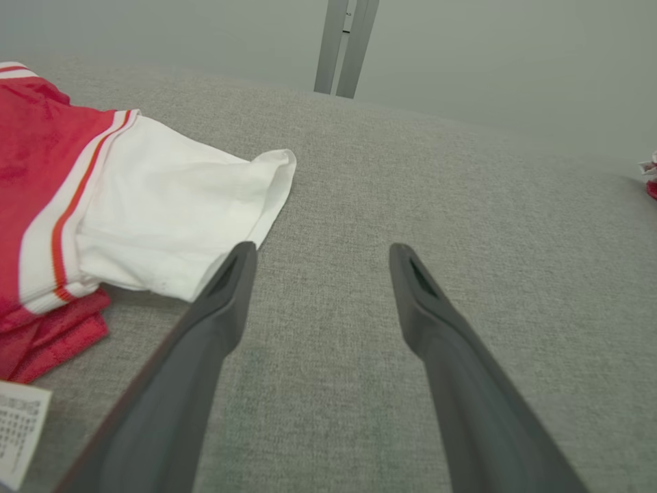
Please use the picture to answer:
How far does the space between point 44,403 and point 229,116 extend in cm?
22.8

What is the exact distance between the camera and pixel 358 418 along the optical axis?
0.133m

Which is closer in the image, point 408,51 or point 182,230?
point 182,230

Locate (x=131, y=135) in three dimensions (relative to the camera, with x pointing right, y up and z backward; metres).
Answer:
(-0.125, 0.071, -0.203)

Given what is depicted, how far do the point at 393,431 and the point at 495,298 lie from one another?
94mm

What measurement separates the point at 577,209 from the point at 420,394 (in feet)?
0.719

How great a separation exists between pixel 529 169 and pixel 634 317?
0.497ft

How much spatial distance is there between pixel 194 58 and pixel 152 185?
0.520 metres

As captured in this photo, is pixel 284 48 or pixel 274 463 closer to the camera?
pixel 274 463

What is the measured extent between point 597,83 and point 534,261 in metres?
0.649

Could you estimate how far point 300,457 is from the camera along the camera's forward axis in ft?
0.398

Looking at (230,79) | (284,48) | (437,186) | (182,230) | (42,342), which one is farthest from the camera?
(284,48)

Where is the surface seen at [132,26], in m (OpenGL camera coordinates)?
(-0.337, 0.379, -0.536)

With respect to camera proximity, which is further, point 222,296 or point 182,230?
point 182,230

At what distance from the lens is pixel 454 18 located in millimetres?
549

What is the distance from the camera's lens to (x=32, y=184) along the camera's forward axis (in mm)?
158

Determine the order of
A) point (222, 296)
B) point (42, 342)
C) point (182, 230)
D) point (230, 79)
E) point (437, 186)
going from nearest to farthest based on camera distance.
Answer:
point (222, 296) < point (42, 342) < point (182, 230) < point (437, 186) < point (230, 79)

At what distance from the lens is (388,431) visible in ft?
0.434

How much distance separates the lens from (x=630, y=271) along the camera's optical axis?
22.4 cm

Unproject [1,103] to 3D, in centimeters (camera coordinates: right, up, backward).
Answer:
(-17.9, 7.8, -16.5)

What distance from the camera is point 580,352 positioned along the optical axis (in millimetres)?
172

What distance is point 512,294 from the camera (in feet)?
0.619

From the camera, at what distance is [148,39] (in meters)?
0.552
